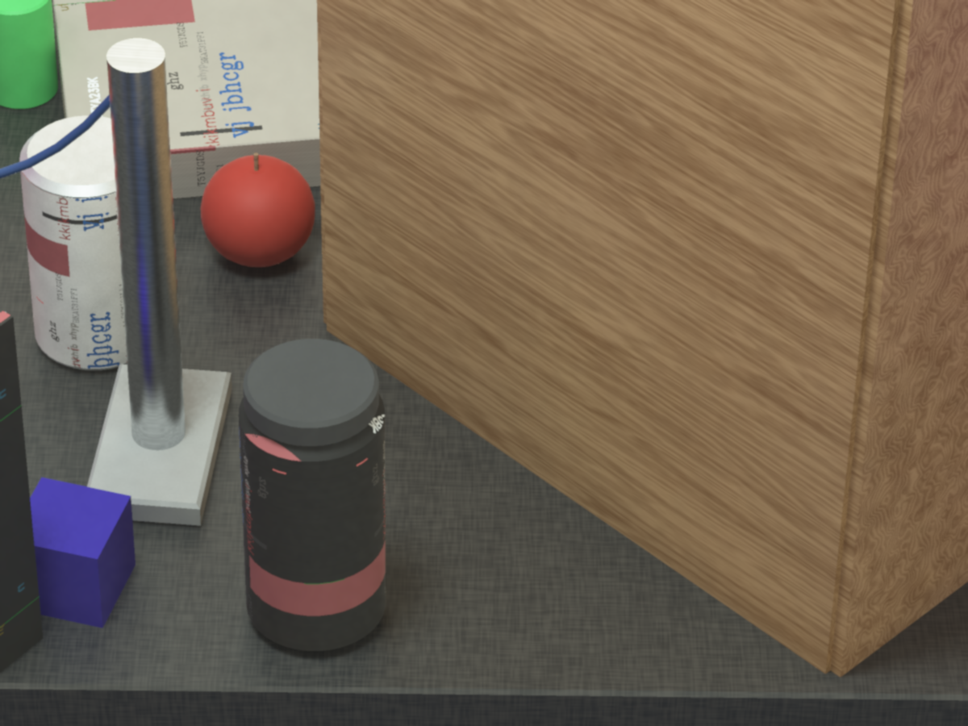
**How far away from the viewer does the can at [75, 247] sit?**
~6.1 feet

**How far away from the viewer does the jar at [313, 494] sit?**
~5.6 feet

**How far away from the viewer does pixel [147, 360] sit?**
~6.0 feet

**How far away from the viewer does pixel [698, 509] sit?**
~5.8 feet

